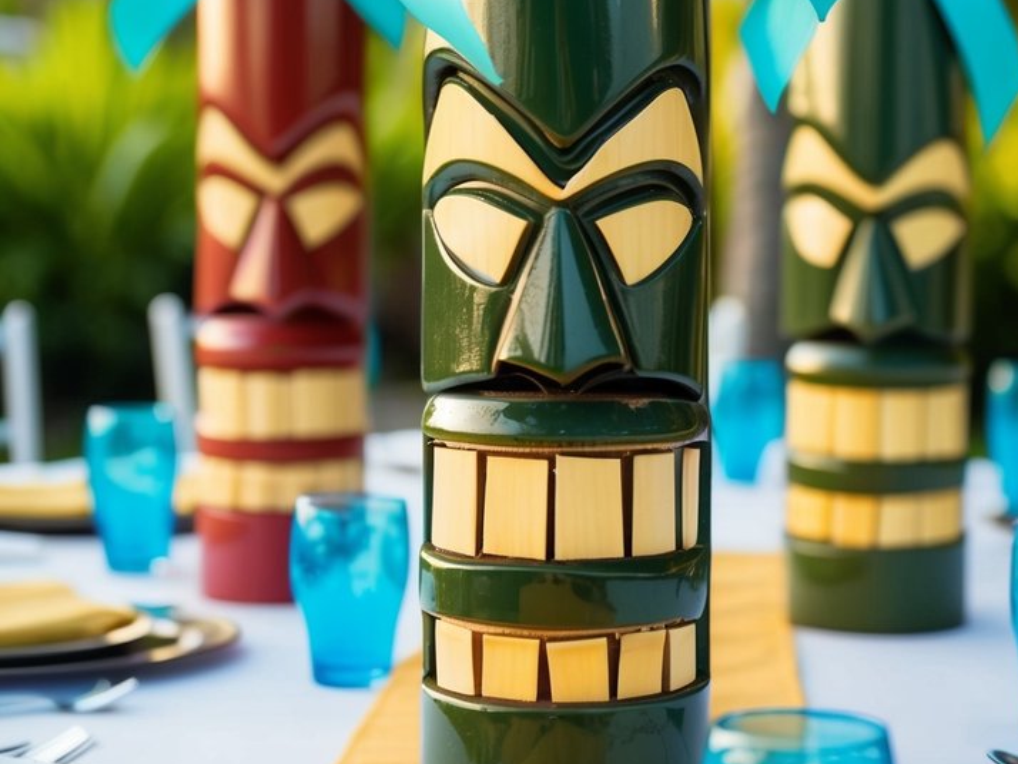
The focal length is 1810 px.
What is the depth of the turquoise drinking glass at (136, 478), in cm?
171.2
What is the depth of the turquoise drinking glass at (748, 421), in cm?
228.9
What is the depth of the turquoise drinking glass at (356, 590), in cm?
134.8
